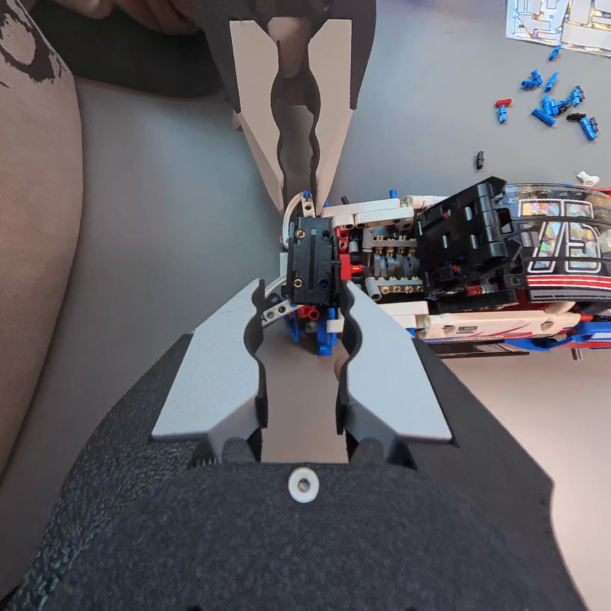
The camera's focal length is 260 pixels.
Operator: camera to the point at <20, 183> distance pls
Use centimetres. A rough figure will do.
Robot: I'd say 16 cm.
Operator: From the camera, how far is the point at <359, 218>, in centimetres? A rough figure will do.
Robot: About 18 cm.
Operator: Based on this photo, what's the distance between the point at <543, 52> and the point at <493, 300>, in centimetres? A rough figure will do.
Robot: About 34 cm.
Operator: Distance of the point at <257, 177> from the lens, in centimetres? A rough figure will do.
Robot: It's 22 cm away.
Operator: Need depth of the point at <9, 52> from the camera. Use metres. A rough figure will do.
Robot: Roughly 0.16 m from the viewpoint.
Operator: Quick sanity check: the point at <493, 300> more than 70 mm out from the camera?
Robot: Yes.
